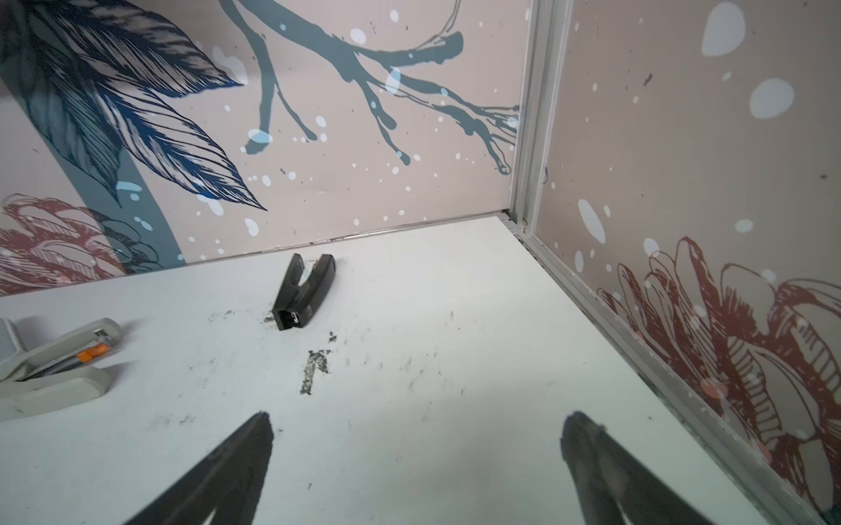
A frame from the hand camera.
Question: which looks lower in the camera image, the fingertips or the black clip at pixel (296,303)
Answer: the fingertips

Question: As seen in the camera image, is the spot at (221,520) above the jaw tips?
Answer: no

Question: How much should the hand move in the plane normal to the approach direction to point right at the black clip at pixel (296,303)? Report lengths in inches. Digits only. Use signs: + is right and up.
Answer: (-5.0, -3.7)

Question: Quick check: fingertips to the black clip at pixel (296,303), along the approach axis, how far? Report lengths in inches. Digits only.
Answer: 7.9

